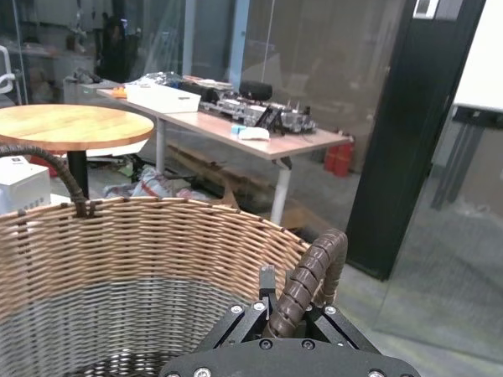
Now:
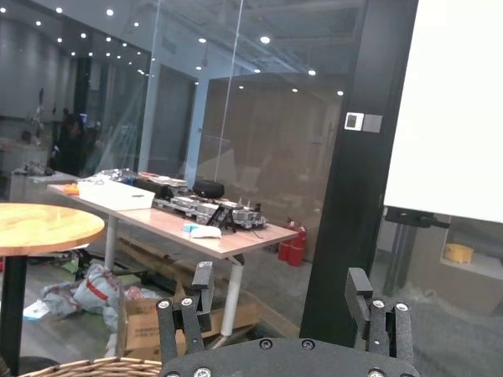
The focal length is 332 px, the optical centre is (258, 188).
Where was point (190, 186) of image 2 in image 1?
[236, 89]
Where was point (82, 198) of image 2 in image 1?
[130, 102]
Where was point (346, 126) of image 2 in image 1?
[415, 14]
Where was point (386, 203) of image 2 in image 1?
[456, 101]
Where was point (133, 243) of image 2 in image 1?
[182, 150]
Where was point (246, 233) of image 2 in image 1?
[294, 137]
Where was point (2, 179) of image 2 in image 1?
[56, 90]
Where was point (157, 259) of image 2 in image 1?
[204, 165]
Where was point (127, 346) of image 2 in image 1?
hidden
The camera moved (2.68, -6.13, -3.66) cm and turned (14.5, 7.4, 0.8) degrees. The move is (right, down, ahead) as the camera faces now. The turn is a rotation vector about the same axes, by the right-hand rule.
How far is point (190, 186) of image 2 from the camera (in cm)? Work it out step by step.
In image 1: (236, 89)
Lens distortion: small
With the camera's turn undone = (236, 89) rotated by (-14.5, -7.4, -0.8) degrees = (193, 176)
Parallax in y = 176 − 186 = -10 px
Pixels from centre = 176 − 188 = -12 px
Depth = (focal length × move down − pixels from centre × move ahead) ÷ parallax = (332 × (-6.13) − (-12) × (-3.66)) ÷ (-10) = (-2035.16 − 43.92) ÷ (-10) = -2079.08 ÷ (-10) = 207.9 cm
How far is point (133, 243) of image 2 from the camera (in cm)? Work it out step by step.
In image 1: (182, 150)
Lens distortion: small
With the camera's turn undone = (182, 150) rotated by (-14.5, -7.4, -0.8) degrees = (135, 236)
Parallax in y = 236 − 243 = -7 px, too small to triangulate
Estimated depth ≈ 274.2 cm
